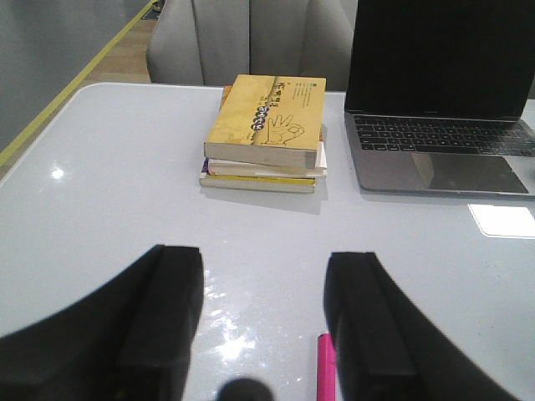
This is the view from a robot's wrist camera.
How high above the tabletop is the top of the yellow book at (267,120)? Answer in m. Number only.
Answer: 0.070
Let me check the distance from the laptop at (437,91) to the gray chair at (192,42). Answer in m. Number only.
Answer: 0.566
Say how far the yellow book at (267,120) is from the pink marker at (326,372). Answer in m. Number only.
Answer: 0.331
